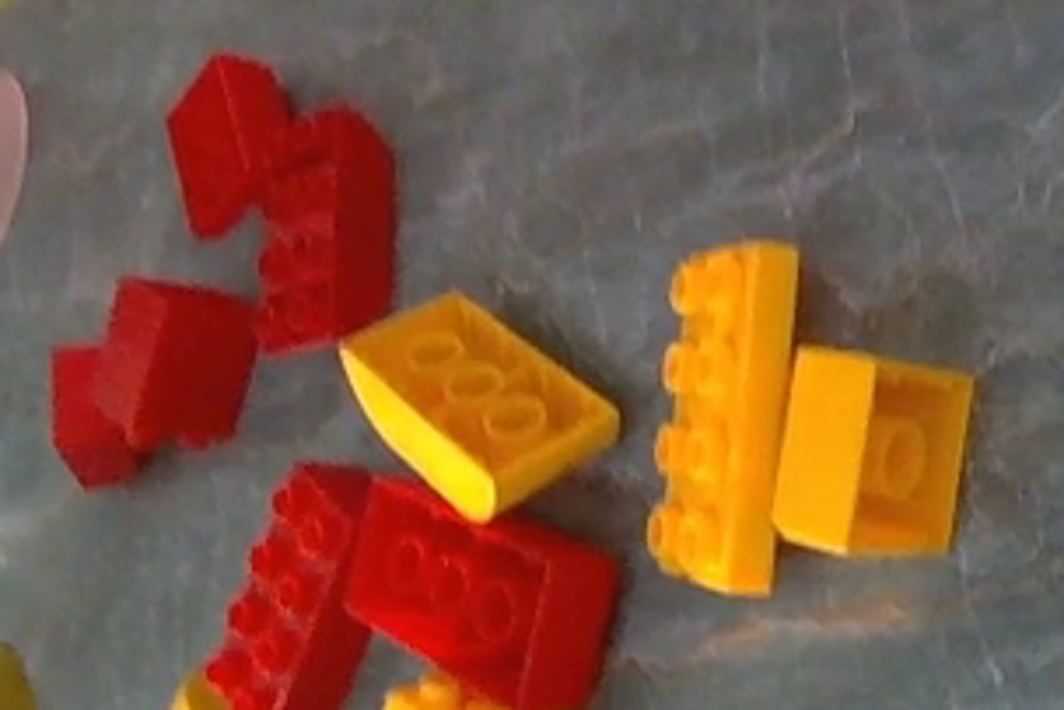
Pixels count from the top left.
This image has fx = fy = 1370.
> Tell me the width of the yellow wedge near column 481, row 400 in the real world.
3.8 centimetres
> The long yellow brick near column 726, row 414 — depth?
25.4 centimetres
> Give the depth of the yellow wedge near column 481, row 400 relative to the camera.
29.2 centimetres
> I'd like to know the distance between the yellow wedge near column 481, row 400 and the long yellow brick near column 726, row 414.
6.4 centimetres
